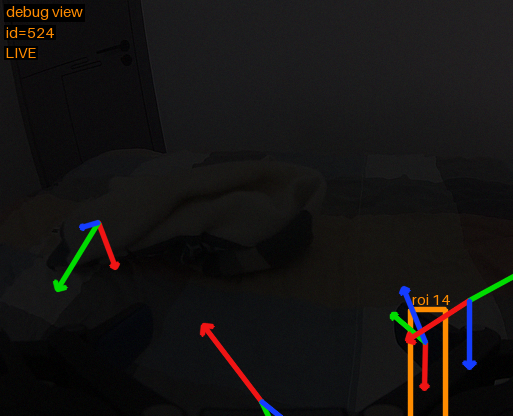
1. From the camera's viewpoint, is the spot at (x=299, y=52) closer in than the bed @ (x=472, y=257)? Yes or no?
No
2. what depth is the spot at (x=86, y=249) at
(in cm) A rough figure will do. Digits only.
60
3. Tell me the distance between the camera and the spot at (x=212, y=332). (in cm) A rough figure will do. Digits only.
46
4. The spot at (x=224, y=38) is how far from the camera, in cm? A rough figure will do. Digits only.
134
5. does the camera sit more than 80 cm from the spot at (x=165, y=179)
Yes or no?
No
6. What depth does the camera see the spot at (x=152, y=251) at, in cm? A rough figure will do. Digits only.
59
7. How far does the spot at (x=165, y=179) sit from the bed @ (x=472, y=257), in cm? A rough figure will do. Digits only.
49
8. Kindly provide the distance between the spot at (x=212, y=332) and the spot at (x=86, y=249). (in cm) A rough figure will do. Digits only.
29
